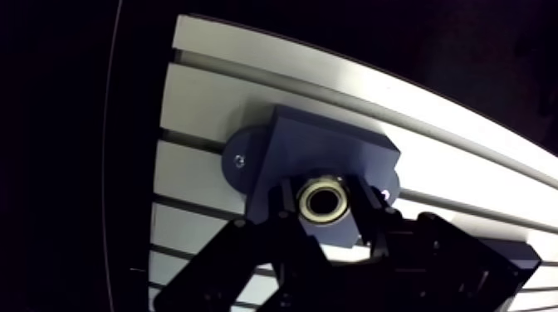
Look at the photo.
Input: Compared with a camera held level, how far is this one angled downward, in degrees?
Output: 64
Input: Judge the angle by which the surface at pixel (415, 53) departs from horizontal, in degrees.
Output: 0
